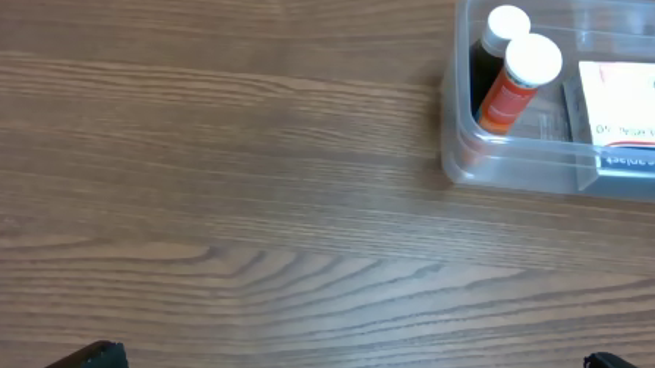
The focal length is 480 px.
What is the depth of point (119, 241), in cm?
37.1
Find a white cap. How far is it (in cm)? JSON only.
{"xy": [534, 54], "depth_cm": 28.6}
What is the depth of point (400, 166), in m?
0.408
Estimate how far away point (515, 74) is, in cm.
28.4
